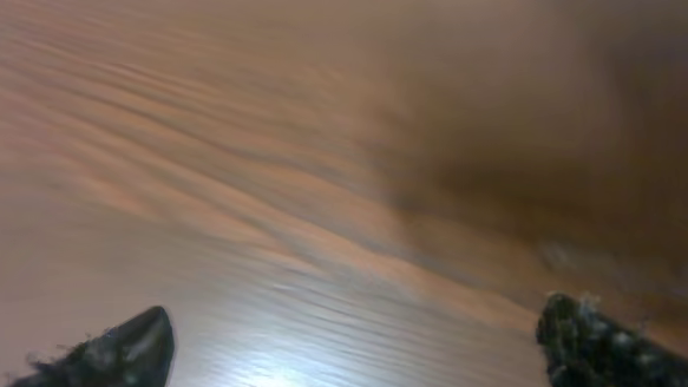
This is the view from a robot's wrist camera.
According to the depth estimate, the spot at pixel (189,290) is 22.0 centimetres from the camera.
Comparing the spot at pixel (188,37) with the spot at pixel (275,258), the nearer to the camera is the spot at pixel (275,258).
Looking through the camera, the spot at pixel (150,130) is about 24.3 centimetres away.
